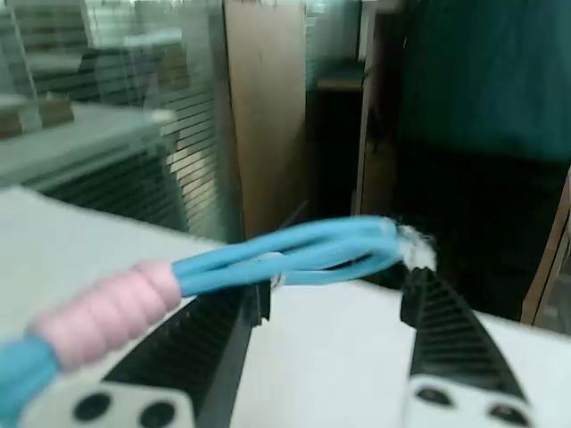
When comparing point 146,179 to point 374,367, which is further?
point 146,179

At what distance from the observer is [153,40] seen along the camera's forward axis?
791 millimetres

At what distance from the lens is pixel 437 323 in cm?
10.2

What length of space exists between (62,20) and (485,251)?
0.94 metres

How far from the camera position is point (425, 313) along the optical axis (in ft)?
0.35

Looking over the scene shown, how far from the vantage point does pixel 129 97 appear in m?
0.78

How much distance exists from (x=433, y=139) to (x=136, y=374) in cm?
82.0

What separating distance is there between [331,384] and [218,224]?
845mm

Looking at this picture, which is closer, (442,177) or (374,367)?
(374,367)

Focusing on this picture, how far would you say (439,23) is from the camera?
0.72m

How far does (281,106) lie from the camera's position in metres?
1.23

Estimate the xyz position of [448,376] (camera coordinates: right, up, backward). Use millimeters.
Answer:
(31, -33, -82)

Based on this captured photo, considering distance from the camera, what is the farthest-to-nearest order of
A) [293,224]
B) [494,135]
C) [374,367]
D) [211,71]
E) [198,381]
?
1. [293,224]
2. [211,71]
3. [494,135]
4. [374,367]
5. [198,381]

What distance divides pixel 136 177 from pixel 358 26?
123.9cm

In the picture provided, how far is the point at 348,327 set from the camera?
349mm

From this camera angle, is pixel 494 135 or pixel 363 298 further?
pixel 494 135

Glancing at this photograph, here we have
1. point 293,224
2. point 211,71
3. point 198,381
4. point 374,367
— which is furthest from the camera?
point 293,224

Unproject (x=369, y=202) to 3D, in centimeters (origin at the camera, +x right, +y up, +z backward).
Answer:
(21.4, 3.1, -113.1)

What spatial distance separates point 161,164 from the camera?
0.89 metres

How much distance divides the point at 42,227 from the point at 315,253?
503 mm

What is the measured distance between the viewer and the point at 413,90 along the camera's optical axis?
0.82m

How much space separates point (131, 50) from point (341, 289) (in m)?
0.63

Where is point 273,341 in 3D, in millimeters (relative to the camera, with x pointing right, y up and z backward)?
(-17, -107, -334)
